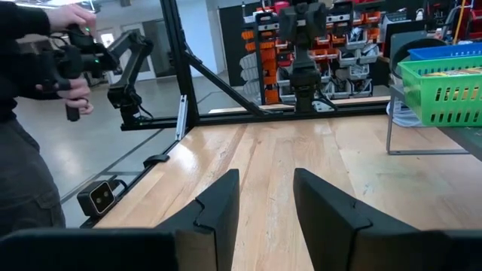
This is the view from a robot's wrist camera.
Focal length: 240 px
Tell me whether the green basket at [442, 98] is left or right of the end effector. Right, no doubt.
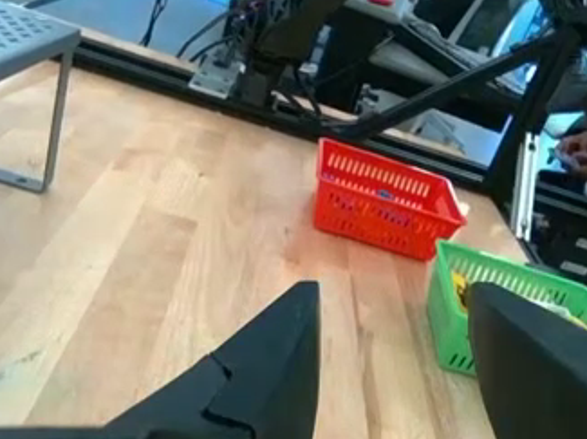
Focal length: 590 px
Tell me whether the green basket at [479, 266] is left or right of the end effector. Right, no doubt.
